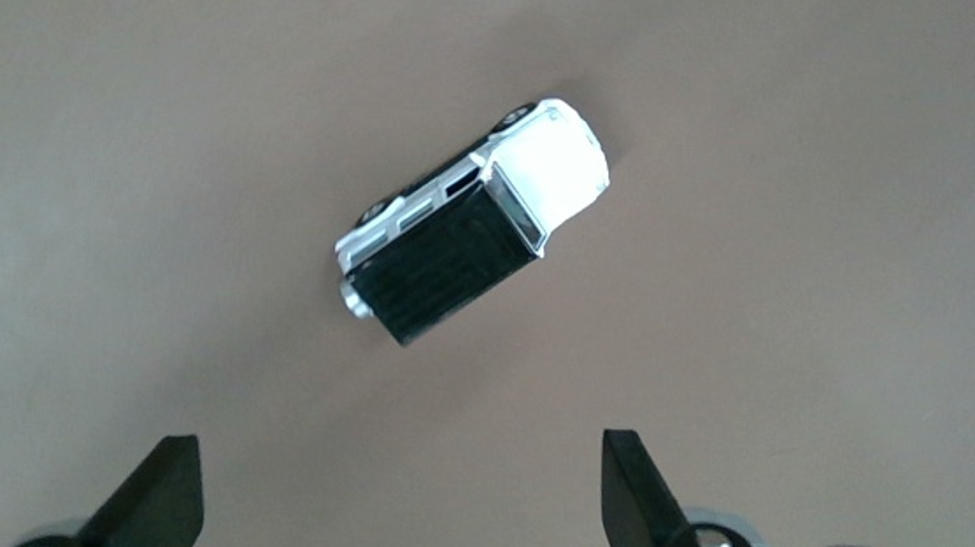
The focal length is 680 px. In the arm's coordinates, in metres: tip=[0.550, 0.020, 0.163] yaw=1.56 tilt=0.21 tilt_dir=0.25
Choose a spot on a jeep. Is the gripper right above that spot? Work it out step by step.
Jeep: pixel (476, 223)
Where the gripper would land: (405, 254)
Error right in the image: about 0.030 m
Error up in the image: about 0.012 m
Image right, in the arm's axes = (cos(yaw), sin(yaw)) = (cos(1.56), sin(1.56)) = (0.011, 1.000)
Image up, in the arm's axes = (-sin(yaw), cos(yaw)) = (-1.000, 0.011)
Move = error right * image right + error up * image up = 0.030 * (0.011, 1.000) + 0.012 * (-1.000, 0.011) = (-0.012, 0.030) m
New position = tip + move = (0.550, 0.020) + (-0.012, 0.030) = (0.538, 0.050) m
Length of the move = sqrt((-0.012)^2 + 0.030^2) = 0.032 m
Lined up (within 0.02 m)? 0.032 >= 0.02, so no
